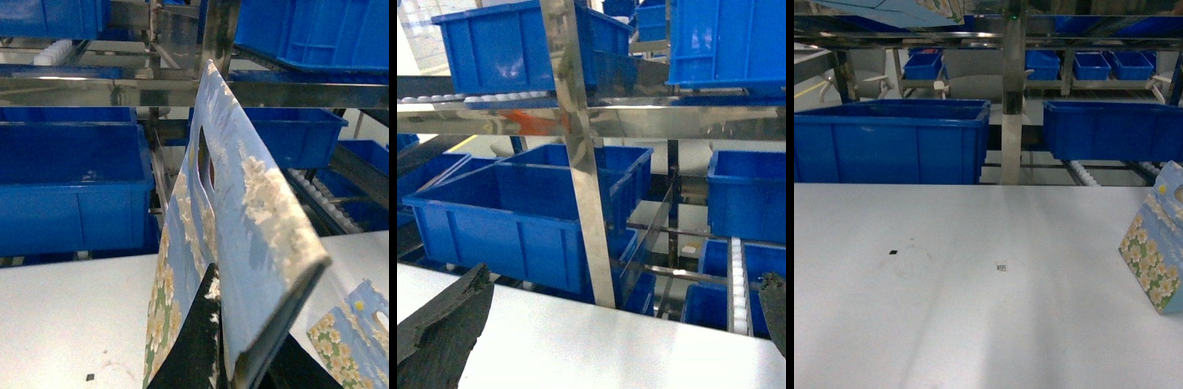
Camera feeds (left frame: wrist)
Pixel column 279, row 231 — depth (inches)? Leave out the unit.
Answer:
2.5
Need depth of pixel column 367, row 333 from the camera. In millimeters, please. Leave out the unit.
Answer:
433
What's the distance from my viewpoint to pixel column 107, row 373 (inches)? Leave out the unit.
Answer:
18.4
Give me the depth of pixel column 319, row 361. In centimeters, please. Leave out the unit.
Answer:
50.2
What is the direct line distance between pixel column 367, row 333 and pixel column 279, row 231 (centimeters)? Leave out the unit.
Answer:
46.4
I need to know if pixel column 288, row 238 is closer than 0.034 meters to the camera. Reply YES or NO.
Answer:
NO
